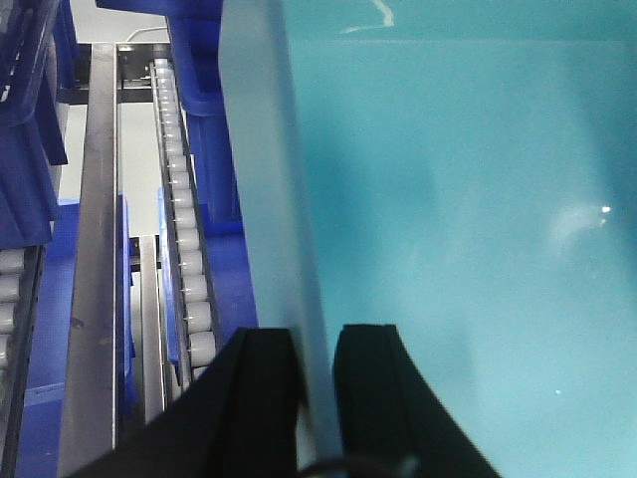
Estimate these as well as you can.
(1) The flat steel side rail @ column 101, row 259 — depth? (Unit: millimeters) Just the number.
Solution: 457
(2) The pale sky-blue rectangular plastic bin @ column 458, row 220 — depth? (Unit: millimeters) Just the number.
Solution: 213
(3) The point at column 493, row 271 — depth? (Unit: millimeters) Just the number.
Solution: 213
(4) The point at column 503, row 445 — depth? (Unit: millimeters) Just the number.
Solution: 195
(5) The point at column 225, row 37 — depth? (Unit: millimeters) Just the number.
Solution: 172
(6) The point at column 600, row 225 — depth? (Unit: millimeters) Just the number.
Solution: 231
